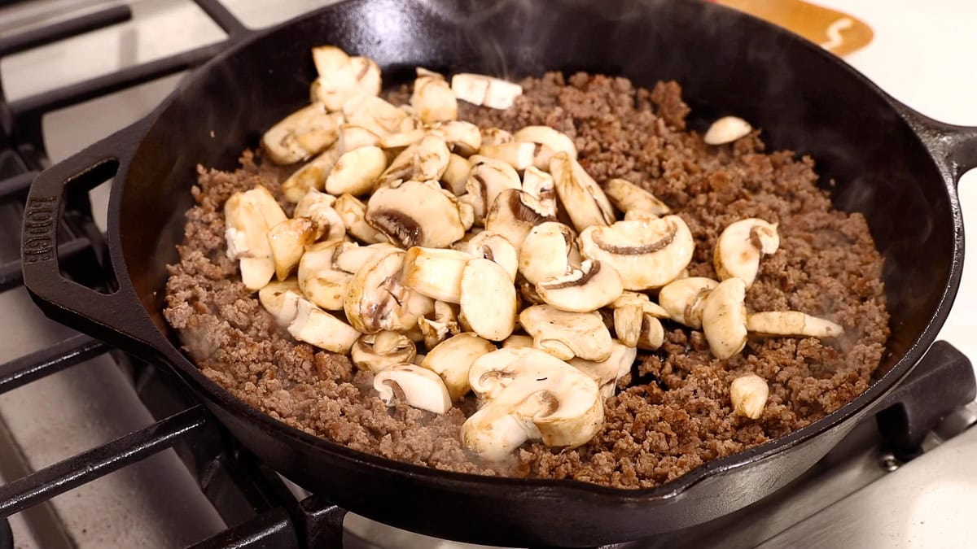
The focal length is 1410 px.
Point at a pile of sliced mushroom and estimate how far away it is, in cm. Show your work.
Location: (479, 261)
Edge pixels: (239, 193), (835, 334)
Size in pixels = sqrt((835 - 239)^2 + (334 - 193)^2) = 612 px
True size ≈ 23.3 cm
Distance = focal length * true size / size in pixels = 1410 * 23.3 / 612 = 53.7 cm
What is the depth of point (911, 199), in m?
0.559
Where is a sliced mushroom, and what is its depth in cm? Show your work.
Location: (531, 403)
Edge pixels: (465, 421), (602, 398)
Size in pixels = sqrt((602 - 465)^2 + (421 - 398)^2) = 139 px
True size ≈ 4.7 cm
Distance = focal length * true size / size in pixels = 1410 * 4.7 / 139 = 47.7 cm
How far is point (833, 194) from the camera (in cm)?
60.6
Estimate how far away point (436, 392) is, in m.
0.491
